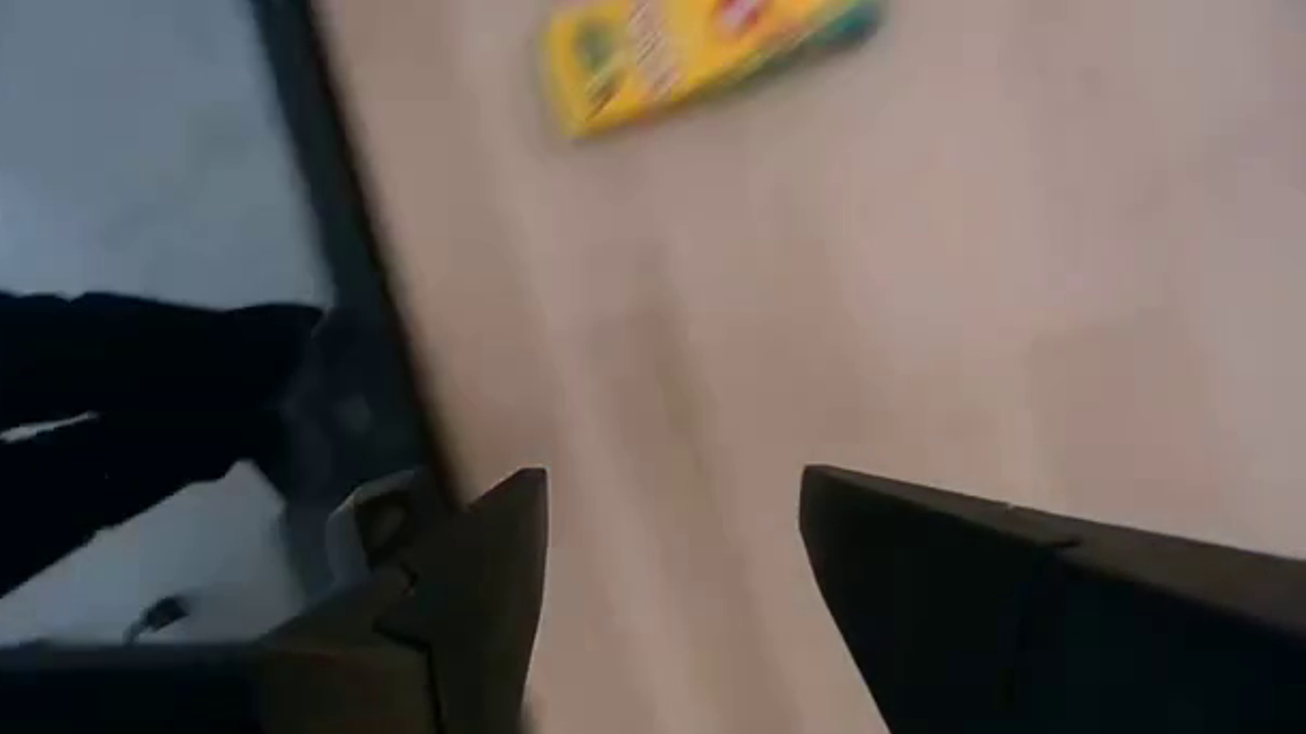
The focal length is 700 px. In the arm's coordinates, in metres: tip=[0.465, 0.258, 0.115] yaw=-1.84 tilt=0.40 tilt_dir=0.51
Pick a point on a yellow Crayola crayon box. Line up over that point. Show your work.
Yellow Crayola crayon box: at (642, 52)
Spot straight below the gripper: (758, 410)
Offset right in the image ~ -0.036 m
Offset up in the image ~ 0.111 m
Image right, in the arm's axes = (cos(yaw), sin(yaw)) = (cos(-1.84), sin(-1.84)) = (-0.266, -0.964)
Image up, in the arm's axes = (-sin(yaw), cos(yaw)) = (0.964, -0.266)
Move = offset right * image right + offset up * image up = -0.036 * (-0.266, -0.964) + 0.111 * (0.964, -0.266) = (0.117, 0.005) m
New position = tip + move = (0.465, 0.258) + (0.117, 0.005) = (0.582, 0.263) m
Distance to move = sqrt(0.117**2 + 0.005**2) = 0.117 m
Already lined up (within 0.02 m)? 0.117 >= 0.02, so no
